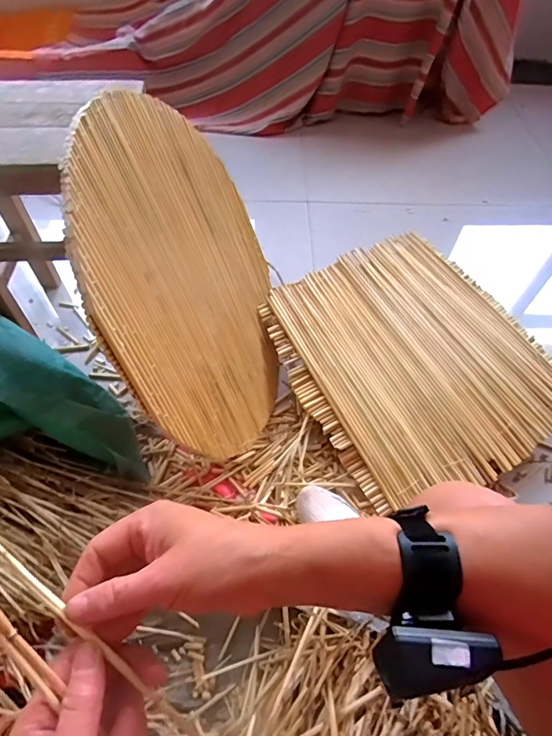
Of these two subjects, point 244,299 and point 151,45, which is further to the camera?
point 151,45

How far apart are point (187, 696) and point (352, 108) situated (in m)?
1.787

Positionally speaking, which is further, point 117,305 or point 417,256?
point 417,256

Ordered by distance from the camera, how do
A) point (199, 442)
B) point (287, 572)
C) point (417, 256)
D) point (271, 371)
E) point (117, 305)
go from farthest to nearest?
point (417, 256) > point (271, 371) > point (199, 442) > point (117, 305) > point (287, 572)

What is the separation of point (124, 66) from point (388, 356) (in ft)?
4.507

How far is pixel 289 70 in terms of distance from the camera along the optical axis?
145.0 centimetres

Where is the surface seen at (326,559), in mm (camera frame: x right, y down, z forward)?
(30, 114, 270)

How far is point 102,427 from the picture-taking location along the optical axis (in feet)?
2.534

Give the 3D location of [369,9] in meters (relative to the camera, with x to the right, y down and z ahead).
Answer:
(0.284, -1.089, 1.373)

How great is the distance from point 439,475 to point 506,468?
128mm

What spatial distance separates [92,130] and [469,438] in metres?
0.792

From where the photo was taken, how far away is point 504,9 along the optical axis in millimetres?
1308

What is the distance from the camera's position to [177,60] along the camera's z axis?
1513 mm

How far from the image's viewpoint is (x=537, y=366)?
92.4 centimetres

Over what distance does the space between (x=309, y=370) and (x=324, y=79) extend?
109.8cm

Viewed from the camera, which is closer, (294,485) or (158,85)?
(294,485)

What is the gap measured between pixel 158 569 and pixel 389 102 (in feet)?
5.902

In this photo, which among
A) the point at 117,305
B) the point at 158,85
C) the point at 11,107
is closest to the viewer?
the point at 117,305

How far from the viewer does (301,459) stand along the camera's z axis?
0.862 meters

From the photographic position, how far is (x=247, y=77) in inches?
59.24

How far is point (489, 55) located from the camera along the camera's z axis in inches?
56.23

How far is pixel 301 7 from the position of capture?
1.318 metres

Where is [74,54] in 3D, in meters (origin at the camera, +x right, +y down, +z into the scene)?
(-0.658, -1.022, 1.473)
